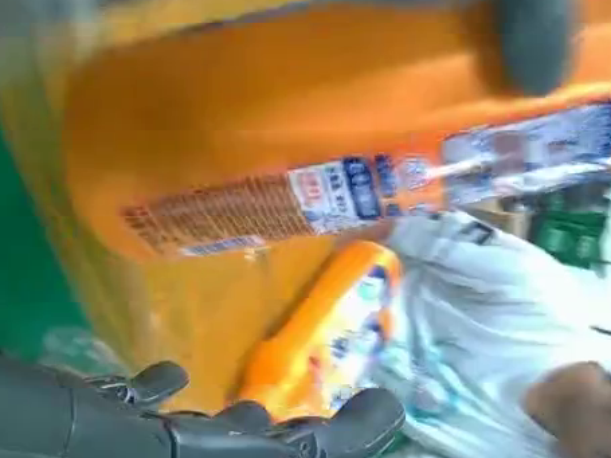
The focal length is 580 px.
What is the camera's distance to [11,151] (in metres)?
0.300

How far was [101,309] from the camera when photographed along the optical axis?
377mm

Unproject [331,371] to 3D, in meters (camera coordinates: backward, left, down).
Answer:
(-0.600, -0.026, 0.148)

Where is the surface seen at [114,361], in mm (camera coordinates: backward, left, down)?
(-396, 135, 94)

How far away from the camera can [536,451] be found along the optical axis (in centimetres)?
90.0

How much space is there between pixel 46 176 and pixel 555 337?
2.643 feet

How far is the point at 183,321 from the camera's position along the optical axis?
45.7 cm

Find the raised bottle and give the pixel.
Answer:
(331, 125)

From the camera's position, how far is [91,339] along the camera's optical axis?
38.1 cm

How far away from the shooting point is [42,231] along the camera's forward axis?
33.0cm

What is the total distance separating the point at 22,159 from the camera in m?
0.307

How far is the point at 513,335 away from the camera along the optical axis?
36.06 inches
